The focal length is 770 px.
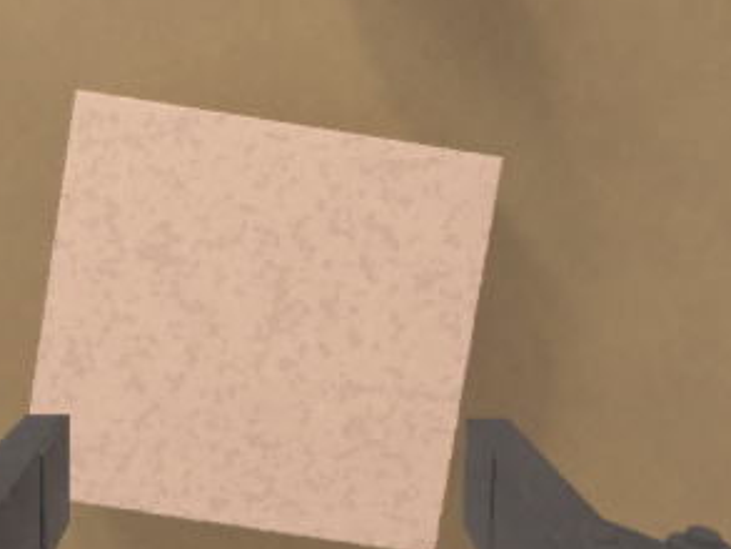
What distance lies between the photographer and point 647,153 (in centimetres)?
32.1

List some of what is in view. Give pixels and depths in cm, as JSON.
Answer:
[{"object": "box", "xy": [263, 320], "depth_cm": 25.9}]

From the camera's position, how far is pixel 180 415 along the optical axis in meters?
0.261

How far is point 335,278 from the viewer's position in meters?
0.259

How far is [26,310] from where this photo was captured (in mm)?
301

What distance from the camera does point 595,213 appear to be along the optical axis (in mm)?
323

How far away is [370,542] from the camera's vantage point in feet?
0.908
